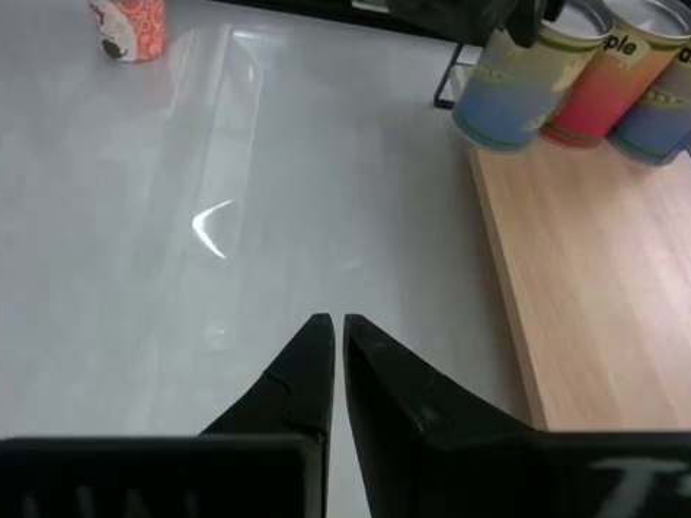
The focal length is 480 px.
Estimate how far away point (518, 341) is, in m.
0.29
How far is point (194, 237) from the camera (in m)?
0.34
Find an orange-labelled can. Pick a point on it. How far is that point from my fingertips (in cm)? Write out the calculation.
Where the fingertips would meet: pixel (350, 346), depth ≈ 10.9 cm
Orange-labelled can: pixel (128, 28), depth ≈ 40.5 cm
Ahead = object depth - fingertip depth = 40.5 - 10.9 = 29.6 cm
Right of the fingertips ≈ -16.1 cm
Down from the fingertips ≈ -22.0 cm
Distance = √(ahead² + right² + down²) = √(29.6² + (-16.1)² + (-22.0)²) = 40.2 cm
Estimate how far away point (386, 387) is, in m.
0.07
